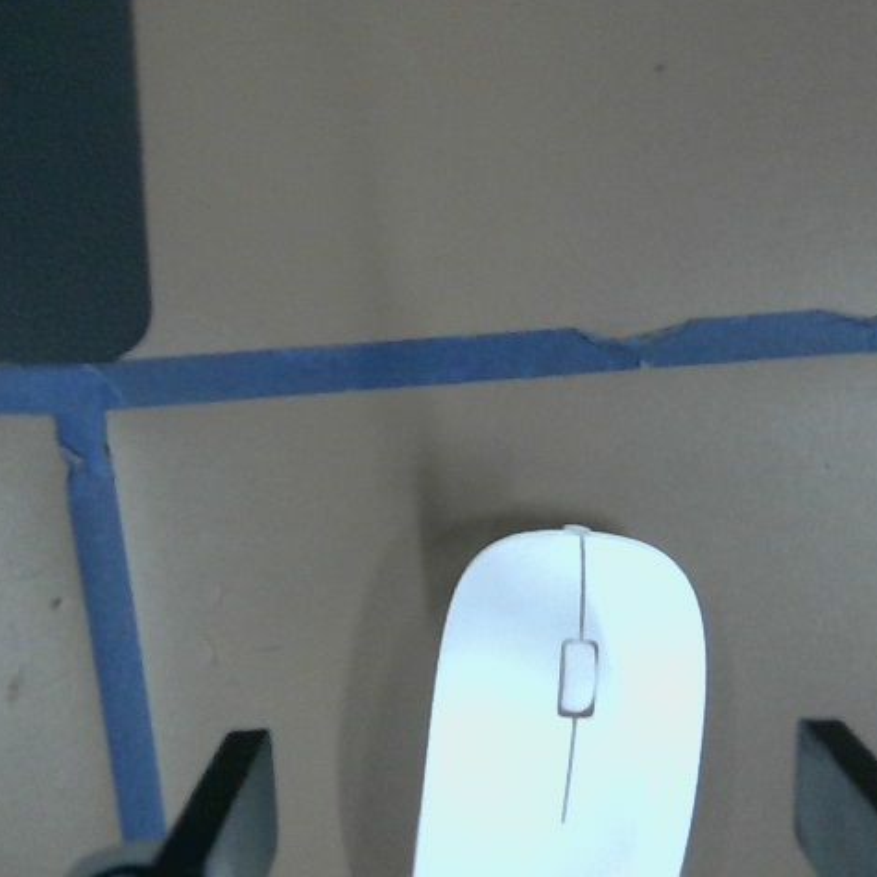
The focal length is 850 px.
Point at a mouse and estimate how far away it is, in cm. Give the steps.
Position in the image: (569, 691)
Endpoints: (435, 693), (702, 724)
Size in pixels = √((702 - 435)² + (724 - 693)²) = 269 px
True size ≈ 5.5 cm
Distance = focal length · true size / size in pixels = 850 · 5.5 / 269 = 17.4 cm
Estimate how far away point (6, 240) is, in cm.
16.4
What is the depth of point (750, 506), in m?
0.188
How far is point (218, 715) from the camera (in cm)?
18.9
